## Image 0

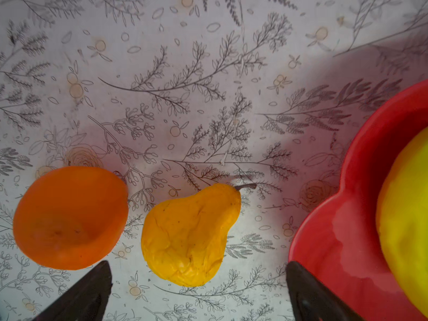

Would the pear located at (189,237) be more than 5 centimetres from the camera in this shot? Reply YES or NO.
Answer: YES
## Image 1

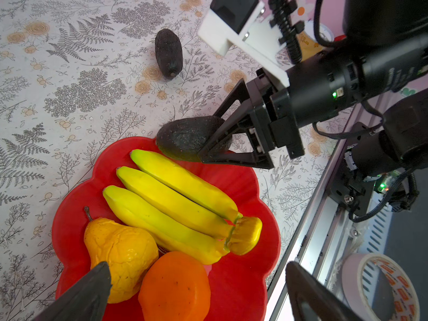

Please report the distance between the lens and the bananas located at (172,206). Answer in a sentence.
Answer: Measured from the camera, the bananas located at (172,206) is 21.8 centimetres away.
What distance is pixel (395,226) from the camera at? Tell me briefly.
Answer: The image puts pixel (395,226) at a depth of 32.4 centimetres.
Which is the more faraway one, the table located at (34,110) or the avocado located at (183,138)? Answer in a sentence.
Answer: Between the table located at (34,110) and the avocado located at (183,138), the more distant from the lens is the table.
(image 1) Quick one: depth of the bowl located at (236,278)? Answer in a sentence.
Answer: The camera is separated from the bowl located at (236,278) by 21.7 centimetres.
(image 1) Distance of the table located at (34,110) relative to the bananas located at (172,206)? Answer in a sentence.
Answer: The estimated distance from the table located at (34,110) to the bananas located at (172,206) is 27.5 centimetres.
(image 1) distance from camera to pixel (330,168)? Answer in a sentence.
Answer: By my estimate, pixel (330,168) is 34.9 centimetres from the camera.
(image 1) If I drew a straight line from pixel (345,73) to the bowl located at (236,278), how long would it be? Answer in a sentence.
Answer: distance from pixel (345,73) to the bowl located at (236,278) is roughly 22.3 centimetres
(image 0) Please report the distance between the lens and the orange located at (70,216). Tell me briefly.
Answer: The depth of the orange located at (70,216) is 11.4 centimetres.
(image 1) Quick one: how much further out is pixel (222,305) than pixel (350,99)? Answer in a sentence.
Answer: The depth offset of pixel (222,305) relative to pixel (350,99) is 4.2 centimetres.
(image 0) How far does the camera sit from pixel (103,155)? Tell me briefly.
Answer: Pixel (103,155) appears at a camera distance of 16.7 centimetres.
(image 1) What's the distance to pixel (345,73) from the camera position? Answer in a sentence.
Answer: The estimated depth of pixel (345,73) from the camera is 15.2 centimetres.
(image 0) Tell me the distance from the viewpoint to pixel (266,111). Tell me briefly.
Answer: The camera depth at pixel (266,111) is 15.9 centimetres.
